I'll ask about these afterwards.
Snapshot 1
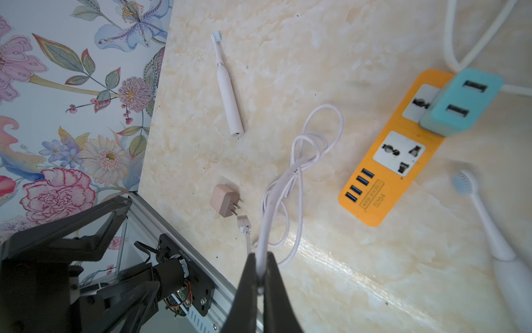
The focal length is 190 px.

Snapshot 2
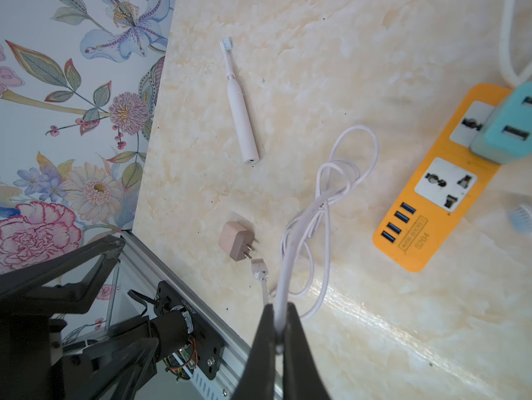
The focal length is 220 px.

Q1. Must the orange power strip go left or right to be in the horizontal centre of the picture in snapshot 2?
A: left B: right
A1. A

